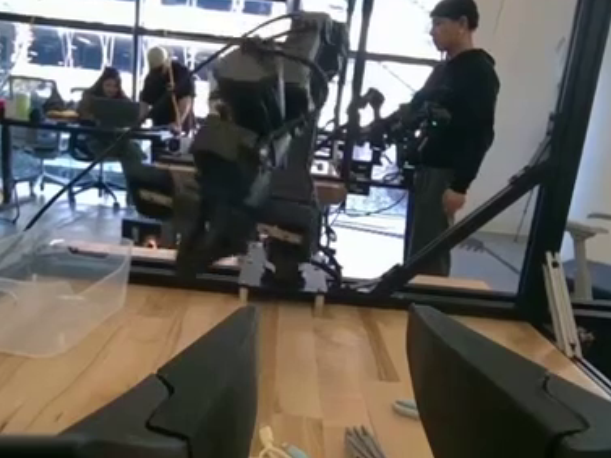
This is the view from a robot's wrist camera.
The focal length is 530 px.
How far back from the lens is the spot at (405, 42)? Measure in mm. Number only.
3783

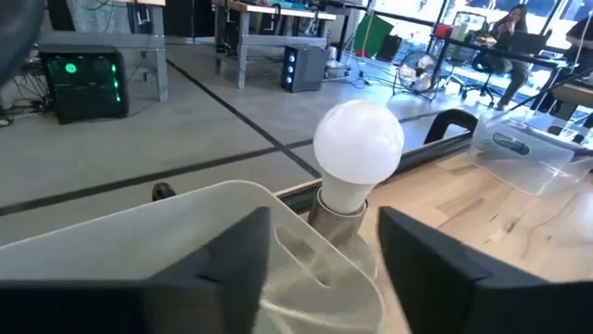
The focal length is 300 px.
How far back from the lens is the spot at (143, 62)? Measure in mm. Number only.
2712

